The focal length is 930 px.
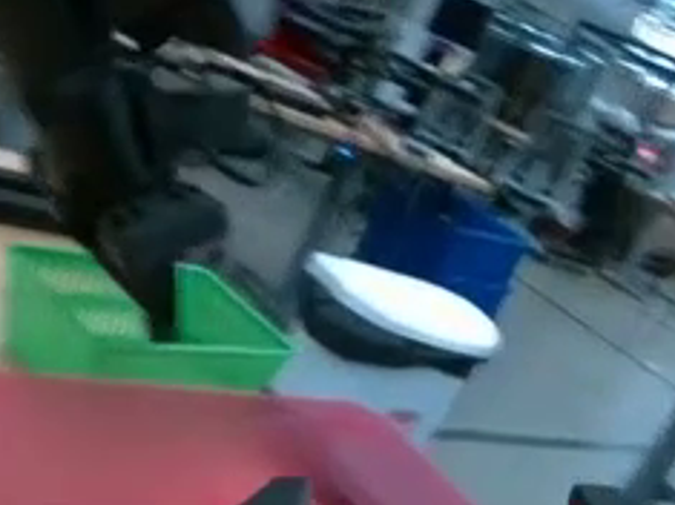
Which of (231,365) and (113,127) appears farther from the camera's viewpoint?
(231,365)

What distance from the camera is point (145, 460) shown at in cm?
43.0

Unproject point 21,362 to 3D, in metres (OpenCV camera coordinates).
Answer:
(-0.177, 0.063, 0.519)

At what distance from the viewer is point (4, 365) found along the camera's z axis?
0.517 metres

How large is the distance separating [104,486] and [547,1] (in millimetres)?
5450

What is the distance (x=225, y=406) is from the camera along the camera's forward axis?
449 millimetres

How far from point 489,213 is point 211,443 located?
318.6cm

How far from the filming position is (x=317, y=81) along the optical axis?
326.5 cm

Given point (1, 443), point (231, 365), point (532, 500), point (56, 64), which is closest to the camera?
point (1, 443)

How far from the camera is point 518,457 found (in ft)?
10.268

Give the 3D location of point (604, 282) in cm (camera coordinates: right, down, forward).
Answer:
(155.4, 18.5, 541.7)

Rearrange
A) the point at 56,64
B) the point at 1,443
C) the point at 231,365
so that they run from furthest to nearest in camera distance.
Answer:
1. the point at 231,365
2. the point at 56,64
3. the point at 1,443

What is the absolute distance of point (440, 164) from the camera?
3.182 meters

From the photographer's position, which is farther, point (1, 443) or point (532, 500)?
point (532, 500)

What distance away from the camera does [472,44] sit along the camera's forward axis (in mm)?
5467

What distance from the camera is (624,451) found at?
3.781m

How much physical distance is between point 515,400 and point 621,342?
5.389 feet

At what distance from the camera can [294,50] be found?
380.0cm

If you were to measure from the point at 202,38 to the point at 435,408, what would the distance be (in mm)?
1646

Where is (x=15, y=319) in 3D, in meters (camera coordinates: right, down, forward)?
(-0.178, 0.038, 0.514)

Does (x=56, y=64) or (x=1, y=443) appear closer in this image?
(x=1, y=443)

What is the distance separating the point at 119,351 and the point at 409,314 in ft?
4.680

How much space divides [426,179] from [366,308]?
1.557 metres
